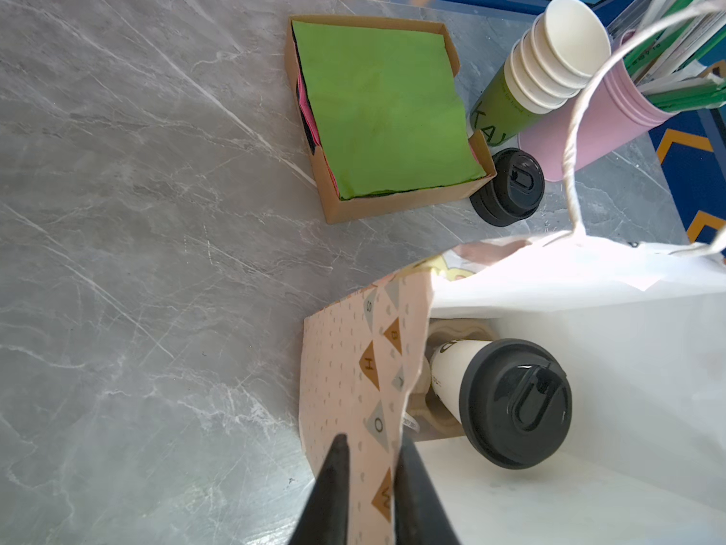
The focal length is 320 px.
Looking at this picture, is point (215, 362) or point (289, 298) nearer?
point (215, 362)

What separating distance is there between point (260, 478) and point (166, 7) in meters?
0.479

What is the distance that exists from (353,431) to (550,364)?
168 millimetres

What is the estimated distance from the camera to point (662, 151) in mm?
658

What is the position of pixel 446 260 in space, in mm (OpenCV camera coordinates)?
(28, -4, 107)

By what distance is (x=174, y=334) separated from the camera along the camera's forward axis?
30.5cm

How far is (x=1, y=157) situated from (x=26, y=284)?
112 mm

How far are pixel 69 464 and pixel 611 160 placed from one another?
79.6 centimetres

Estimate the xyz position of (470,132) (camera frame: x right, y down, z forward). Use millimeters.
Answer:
(155, -189, 457)

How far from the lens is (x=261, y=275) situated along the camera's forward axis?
338 millimetres

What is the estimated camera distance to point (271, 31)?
40.4 cm

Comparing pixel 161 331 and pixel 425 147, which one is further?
pixel 425 147

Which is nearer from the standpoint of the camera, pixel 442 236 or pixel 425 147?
pixel 425 147

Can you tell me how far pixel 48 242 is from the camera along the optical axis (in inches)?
11.47

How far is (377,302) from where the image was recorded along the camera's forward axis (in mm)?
139

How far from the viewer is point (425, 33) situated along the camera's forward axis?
0.407 m

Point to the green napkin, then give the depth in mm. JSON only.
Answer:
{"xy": [381, 108], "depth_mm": 371}

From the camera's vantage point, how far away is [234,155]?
0.357m
